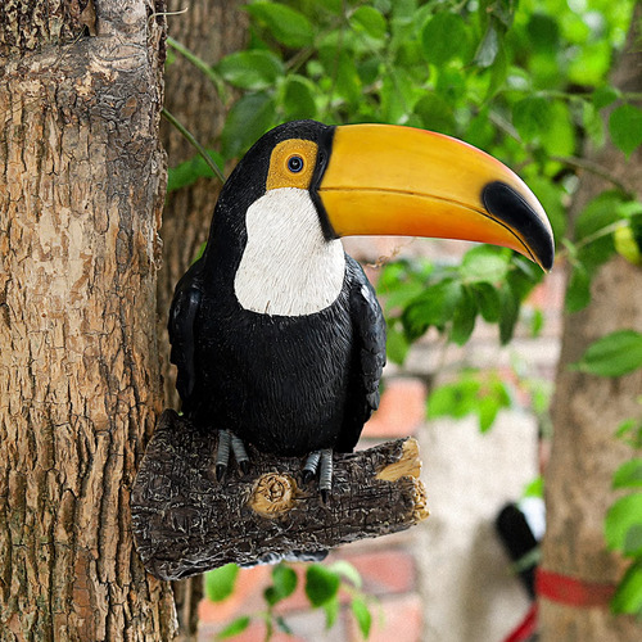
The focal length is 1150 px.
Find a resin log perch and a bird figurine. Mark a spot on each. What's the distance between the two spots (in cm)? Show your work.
Resin log perch: at (262, 502), depth ≈ 72.0 cm
Bird figurine: at (307, 290), depth ≈ 73.6 cm
Gap in the image plane ≈ 13.6 cm
Depth gap = 73.6 - 72.0 = 1.6 cm
Distance = √(gap in the image plane² + depth gap²) = √(13.6² + 1.6²) = 13.7 cm
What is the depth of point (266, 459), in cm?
76.4
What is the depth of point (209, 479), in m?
0.74
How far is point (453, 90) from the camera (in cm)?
90.5
